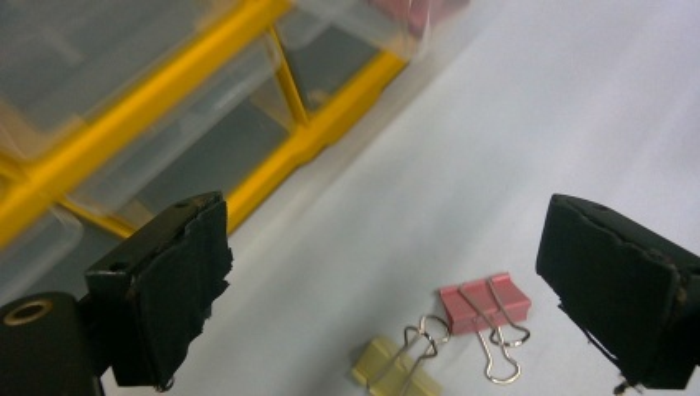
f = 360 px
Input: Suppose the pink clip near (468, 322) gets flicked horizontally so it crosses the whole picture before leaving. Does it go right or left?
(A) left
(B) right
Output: (A) left
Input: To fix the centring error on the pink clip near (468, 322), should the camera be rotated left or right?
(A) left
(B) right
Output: (B) right
